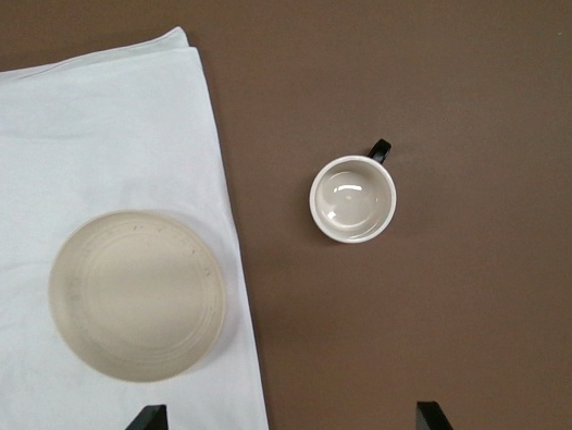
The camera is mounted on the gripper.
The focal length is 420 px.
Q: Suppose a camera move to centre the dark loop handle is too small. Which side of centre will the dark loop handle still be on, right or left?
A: right
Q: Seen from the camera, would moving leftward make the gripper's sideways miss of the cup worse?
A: yes
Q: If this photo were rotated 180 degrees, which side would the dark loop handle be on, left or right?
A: left
